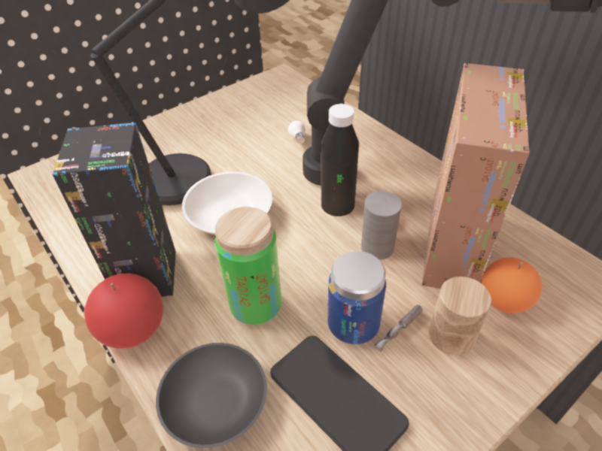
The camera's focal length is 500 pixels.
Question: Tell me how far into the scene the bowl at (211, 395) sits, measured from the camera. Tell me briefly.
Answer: Looks like 0.517 m.

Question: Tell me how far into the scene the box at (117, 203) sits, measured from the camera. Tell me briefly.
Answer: Looks like 0.496 m.

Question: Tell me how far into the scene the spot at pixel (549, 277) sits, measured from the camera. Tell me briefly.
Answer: Looks like 0.617 m.

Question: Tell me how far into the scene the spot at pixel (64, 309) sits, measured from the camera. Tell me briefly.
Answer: Looks like 1.492 m.

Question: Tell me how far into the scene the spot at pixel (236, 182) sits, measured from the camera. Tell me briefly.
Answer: Looks like 0.730 m.

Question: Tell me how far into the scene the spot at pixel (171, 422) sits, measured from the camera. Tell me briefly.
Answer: Looks like 0.487 m.

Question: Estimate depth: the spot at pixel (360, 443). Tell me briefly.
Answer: Depth: 0.475 m.

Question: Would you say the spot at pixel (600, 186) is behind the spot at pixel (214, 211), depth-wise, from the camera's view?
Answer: Yes

